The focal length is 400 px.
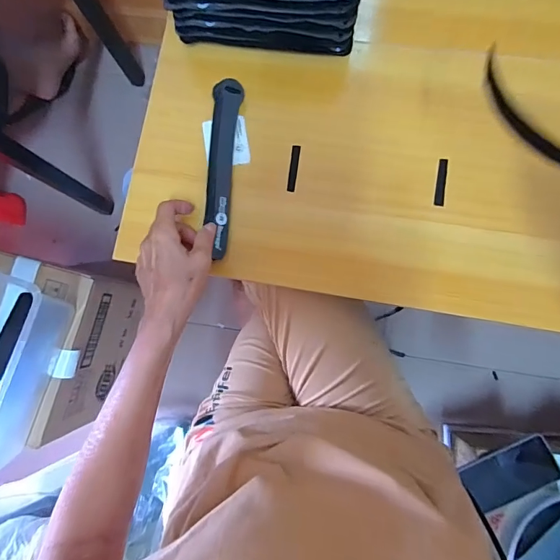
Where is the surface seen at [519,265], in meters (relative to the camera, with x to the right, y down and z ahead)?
(0.251, -0.017, 0.431)

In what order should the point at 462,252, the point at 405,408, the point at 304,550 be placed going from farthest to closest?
the point at 405,408 > the point at 462,252 > the point at 304,550

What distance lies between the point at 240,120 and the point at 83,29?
2.709ft

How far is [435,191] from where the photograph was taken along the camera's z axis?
0.44m

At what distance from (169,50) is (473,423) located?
0.91 metres

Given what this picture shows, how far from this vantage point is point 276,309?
0.48m

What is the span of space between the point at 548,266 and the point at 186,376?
2.543ft

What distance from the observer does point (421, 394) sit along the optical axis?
0.91 metres

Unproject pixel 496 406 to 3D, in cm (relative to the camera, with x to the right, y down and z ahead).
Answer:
(46.0, 26.5, 89.8)

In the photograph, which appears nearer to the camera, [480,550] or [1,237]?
[480,550]

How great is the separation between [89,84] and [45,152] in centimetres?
23.5

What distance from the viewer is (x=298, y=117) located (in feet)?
1.49

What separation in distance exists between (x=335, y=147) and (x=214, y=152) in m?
0.14

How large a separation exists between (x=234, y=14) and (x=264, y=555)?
1.583ft

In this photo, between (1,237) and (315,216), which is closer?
(315,216)

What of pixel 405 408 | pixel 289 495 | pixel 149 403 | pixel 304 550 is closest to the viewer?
pixel 304 550

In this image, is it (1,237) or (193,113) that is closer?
(193,113)

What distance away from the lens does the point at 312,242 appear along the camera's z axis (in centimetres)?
44.6

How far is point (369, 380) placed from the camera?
478mm

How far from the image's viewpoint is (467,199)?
43.2cm

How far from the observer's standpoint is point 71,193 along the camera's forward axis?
2.494ft

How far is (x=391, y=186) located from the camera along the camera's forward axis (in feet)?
1.46

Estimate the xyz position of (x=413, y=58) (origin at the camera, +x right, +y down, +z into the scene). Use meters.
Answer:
(0.156, -0.262, 0.461)
